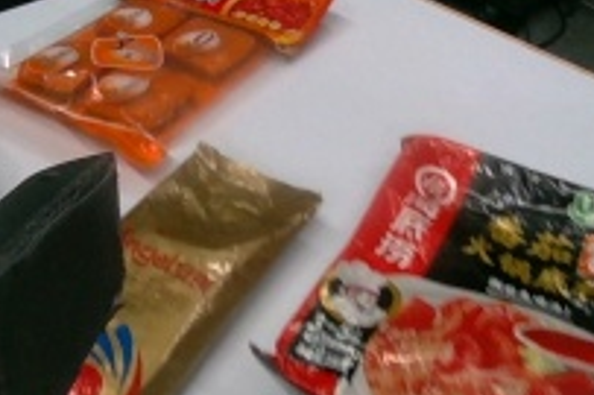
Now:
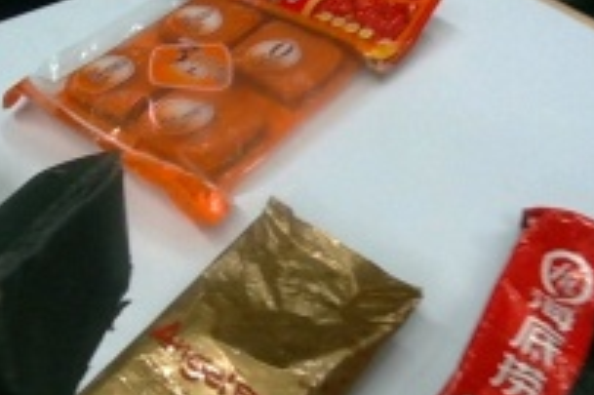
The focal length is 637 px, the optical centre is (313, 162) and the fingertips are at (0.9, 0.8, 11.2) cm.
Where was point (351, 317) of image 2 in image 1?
[267, 219]
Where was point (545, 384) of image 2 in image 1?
[416, 252]
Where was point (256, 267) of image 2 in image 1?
[190, 191]
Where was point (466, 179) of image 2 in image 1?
[359, 127]
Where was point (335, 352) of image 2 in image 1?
[255, 239]
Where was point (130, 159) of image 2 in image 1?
[79, 123]
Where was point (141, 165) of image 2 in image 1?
[91, 127]
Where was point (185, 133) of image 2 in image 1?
[126, 99]
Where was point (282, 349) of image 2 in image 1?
[213, 239]
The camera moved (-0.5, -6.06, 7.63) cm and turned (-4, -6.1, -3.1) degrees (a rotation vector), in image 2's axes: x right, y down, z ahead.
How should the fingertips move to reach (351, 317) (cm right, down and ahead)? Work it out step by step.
Match in image 1: (267, 219)
Lens distortion: small
Corrected for the turn = (267, 219) rotated by (4, 6.1, 3.1) degrees = (333, 174)
Parallax in y = 174 − 317 = -143 px
Pixels from centre = 174 − 162 = 12 px
Depth = (focal length × move down − pixels from centre × move ahead) ÷ parallax = (637 × (-6.06) − 12 × 7.63) ÷ (-143) = (-3860.22 − 91.56) ÷ (-143) = -3951.78 ÷ (-143) = 27.6 cm
Right of the camera = (x − centre x) × depth ÷ focal length = (351 − 313) × 27.6 ÷ 637 = 1.6 cm
Down from the camera = (y − centre y) × depth ÷ focal length = (317 − 162) × 27.6 ÷ 637 = 6.7 cm
From the fingertips = (right, down, depth) − fingertips = (1.6, 6.7, 27.6) − (0.9, 0.8, 11.2) = (0.7, 5.9, 16.4) cm
Would closing now pinch that exact spot? no
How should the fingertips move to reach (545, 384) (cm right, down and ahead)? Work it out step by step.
Match in image 1: (416, 252)
Lens distortion: small
Corrected for the turn = (416, 252) rotated by (4, 6.1, 3.1) degrees = (482, 216)
Parallax in y = 216 − 384 = -168 px
Pixels from centre = 216 − 162 = 54 px
Depth = (focal length × move down − pixels from centre × move ahead) ÷ parallax = (637 × (-6.06) − 54 × 7.63) ÷ (-168) = (-3860.22 − 412.02) ÷ (-168) = -4272.24 ÷ (-168) = 25.4 cm
Right of the camera = (x − centre x) × depth ÷ focal length = (545 − 313) × 25.4 ÷ 637 = 9.3 cm
Down from the camera = (y − centre y) × depth ÷ focal length = (384 − 162) × 25.4 ÷ 637 = 8.9 cm
From the fingertips = (right, down, depth) − fingertips = (9.3, 8.9, 25.4) − (0.9, 0.8, 11.2) = (8.4, 8.1, 14.2) cm
Would closing now pinch that exact spot? no
